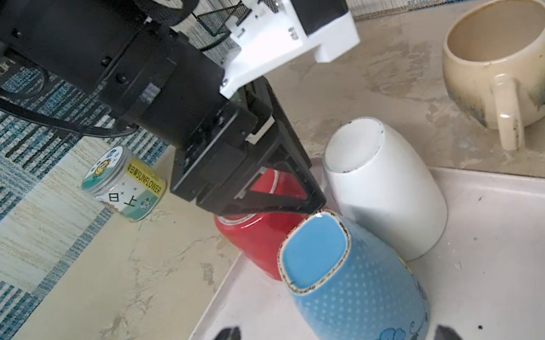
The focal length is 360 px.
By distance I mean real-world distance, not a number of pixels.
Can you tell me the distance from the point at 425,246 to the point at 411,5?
428 mm

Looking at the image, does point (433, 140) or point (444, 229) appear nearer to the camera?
point (444, 229)

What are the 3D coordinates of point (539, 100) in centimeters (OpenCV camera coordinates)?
(21.4, -5.2, 25.7)

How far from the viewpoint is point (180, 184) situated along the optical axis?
9.16 inches

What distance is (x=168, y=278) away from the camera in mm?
496

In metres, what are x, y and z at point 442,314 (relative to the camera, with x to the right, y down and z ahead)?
(0.127, 0.101, 0.259)

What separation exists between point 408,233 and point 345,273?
0.294 feet

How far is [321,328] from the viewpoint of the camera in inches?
9.27

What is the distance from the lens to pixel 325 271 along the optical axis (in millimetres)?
227

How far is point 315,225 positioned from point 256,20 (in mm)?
130

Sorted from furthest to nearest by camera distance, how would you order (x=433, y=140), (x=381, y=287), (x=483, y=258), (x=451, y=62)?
1. (x=433, y=140)
2. (x=451, y=62)
3. (x=483, y=258)
4. (x=381, y=287)

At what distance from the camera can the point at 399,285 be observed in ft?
0.779

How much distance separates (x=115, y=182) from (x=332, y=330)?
0.455 metres

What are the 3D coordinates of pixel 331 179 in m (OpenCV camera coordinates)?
(0.046, 0.006, 0.273)

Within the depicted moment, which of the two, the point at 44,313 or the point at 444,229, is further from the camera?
the point at 44,313

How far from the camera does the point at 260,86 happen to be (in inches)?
9.42

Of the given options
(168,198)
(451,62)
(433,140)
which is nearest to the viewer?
(451,62)

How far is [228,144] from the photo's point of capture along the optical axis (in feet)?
0.733

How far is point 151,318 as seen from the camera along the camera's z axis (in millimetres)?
469

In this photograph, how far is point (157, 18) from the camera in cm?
21.2

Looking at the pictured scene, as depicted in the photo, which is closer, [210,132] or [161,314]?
[210,132]

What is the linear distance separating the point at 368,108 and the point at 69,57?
34.0 centimetres

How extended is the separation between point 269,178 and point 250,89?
0.064 m
